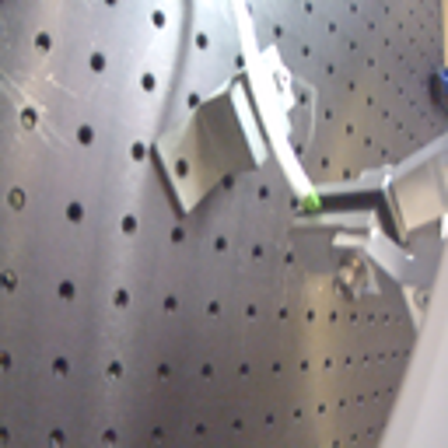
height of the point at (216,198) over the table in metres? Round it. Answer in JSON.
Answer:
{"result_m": 0.00}
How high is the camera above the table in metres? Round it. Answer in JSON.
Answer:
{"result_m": 0.15}
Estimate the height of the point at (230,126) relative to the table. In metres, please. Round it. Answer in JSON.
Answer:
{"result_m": 0.02}
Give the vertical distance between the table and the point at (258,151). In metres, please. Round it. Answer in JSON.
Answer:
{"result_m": 0.03}
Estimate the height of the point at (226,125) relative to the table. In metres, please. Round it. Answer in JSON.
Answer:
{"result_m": 0.02}
